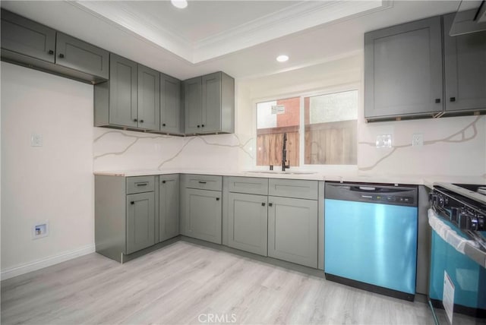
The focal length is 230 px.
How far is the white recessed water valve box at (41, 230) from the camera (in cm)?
215.0
